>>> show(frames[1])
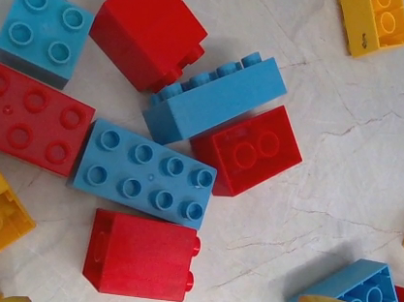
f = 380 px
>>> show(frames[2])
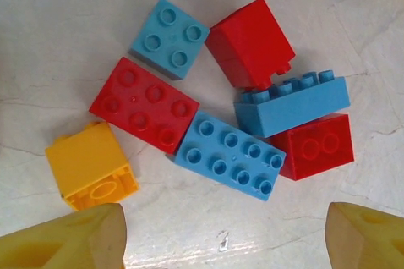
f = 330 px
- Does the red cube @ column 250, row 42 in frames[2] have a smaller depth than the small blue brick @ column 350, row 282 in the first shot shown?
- Yes
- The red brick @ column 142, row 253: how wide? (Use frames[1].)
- Approx. 3.2 centimeters
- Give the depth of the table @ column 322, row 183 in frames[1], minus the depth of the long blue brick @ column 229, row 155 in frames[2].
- 4.9 centimeters
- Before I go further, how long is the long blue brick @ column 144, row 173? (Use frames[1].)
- Approx. 6.4 centimeters
